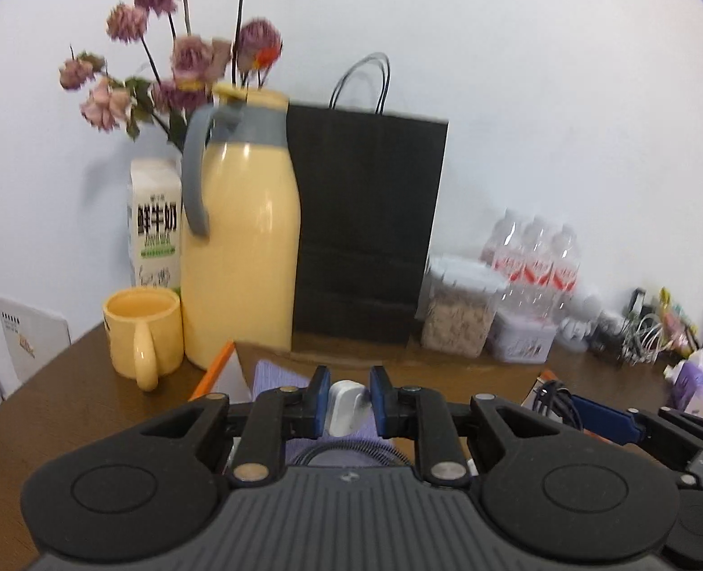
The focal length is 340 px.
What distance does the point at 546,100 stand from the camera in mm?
480

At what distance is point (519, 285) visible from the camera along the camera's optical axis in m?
0.537

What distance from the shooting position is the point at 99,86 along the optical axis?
0.278m

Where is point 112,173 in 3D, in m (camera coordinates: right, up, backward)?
(-0.491, 0.233, -0.536)

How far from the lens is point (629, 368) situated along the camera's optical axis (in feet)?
1.602

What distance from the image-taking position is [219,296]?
1.092ft

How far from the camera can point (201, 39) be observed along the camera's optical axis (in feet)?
0.933

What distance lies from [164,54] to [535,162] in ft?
2.398

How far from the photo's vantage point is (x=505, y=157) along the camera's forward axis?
20.52 inches

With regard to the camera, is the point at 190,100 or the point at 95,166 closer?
the point at 190,100

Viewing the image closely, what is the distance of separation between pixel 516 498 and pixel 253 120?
1.167 ft

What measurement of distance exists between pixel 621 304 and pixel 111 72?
1244 millimetres

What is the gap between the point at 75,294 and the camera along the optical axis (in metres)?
0.620

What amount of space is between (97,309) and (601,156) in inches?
45.49

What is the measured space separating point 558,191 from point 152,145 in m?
0.777

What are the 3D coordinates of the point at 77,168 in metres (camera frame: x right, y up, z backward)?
(-0.608, 0.264, -0.529)

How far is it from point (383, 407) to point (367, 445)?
0.146 metres

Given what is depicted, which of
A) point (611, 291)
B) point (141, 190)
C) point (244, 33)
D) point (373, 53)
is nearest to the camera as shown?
point (244, 33)

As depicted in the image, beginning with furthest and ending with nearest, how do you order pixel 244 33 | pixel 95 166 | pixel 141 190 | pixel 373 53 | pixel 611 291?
pixel 611 291
pixel 95 166
pixel 373 53
pixel 141 190
pixel 244 33

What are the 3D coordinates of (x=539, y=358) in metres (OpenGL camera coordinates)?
(0.313, -0.120, -0.488)

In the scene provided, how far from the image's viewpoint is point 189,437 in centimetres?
6.6

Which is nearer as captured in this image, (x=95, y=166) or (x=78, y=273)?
(x=95, y=166)

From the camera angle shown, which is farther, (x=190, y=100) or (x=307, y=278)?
(x=307, y=278)
